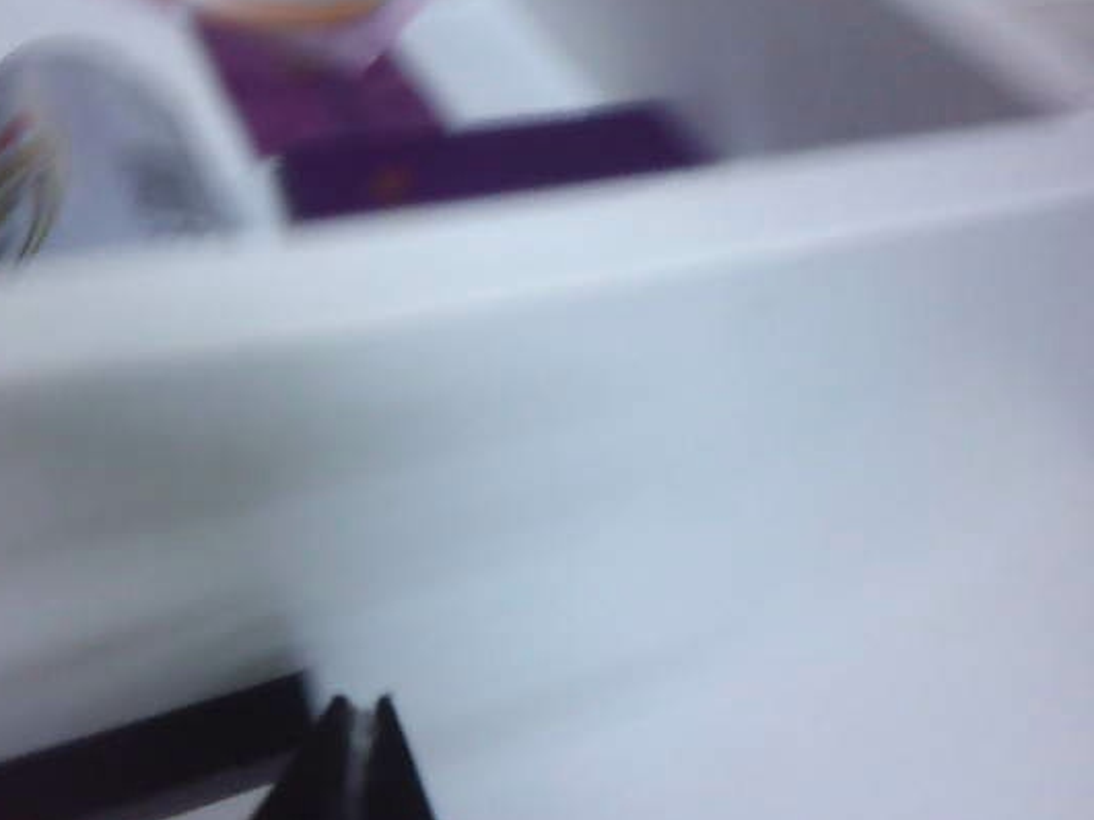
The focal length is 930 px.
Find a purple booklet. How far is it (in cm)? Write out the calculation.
Position in the image: (363, 172)
Opposite edges: (280, 183), (684, 130)
Span in pixels = √((684 - 280)² + (183 - 130)²) = 407 px
Actual span ≈ 15.2 cm
Depth = focal length × actual span / span in pixels = 930 × 15.2 / 407 = 34.7 cm
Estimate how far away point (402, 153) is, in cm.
32.8
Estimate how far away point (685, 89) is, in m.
0.344
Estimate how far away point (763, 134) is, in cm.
31.1
